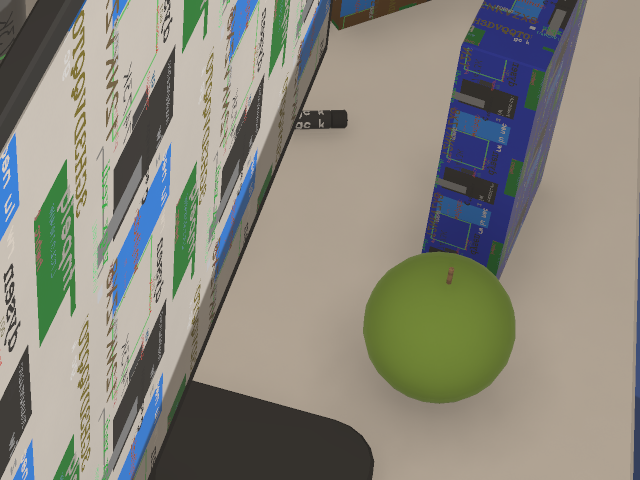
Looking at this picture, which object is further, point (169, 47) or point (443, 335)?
point (443, 335)

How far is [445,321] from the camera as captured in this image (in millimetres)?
884

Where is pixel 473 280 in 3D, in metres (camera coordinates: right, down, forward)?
(0.074, 0.020, 0.898)

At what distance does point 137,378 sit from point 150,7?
0.579ft

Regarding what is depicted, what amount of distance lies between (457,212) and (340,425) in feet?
0.407

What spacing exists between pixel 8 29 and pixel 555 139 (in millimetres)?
312

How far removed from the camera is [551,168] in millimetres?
1047

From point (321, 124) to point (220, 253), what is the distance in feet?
0.875

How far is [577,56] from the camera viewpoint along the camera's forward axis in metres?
1.110

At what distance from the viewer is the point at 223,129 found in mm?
723

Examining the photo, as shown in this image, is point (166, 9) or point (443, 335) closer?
point (166, 9)

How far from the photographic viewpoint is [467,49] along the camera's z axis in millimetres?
860

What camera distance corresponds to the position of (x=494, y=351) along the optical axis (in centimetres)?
89.4

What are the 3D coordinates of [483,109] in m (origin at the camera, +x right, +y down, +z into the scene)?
(0.077, -0.062, 0.883)

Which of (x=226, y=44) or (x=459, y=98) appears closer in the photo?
(x=226, y=44)

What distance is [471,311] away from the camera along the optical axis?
88.8 centimetres

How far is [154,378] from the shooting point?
28.22 inches
